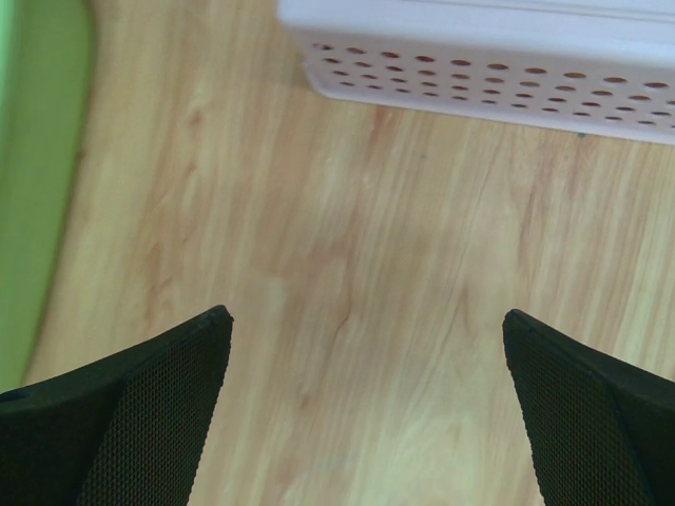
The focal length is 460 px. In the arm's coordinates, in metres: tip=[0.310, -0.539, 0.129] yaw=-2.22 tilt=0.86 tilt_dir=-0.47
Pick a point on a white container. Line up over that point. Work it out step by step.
White container: at (671, 71)
Where the gripper would land: (407, 285)
Error right in the image: about 0.100 m
Error up in the image: about 0.086 m
Image right, in the arm's axes = (cos(yaw), sin(yaw)) = (cos(-2.22), sin(-2.22)) = (-0.605, -0.797)
Image up, in the arm's axes = (-sin(yaw), cos(yaw)) = (0.797, -0.605)
Move = error right * image right + error up * image up = 0.100 * (-0.605, -0.797) + 0.086 * (0.797, -0.605) = (0.008, -0.132) m
Target = tip + move = (0.310, -0.539) + (0.008, -0.132) = (0.318, -0.671) m
Length of the move = sqrt(0.008^2 + (-0.132)^2) = 0.132 m
Lined up before moving (within 0.02 m)? 0.132 >= 0.02, so no
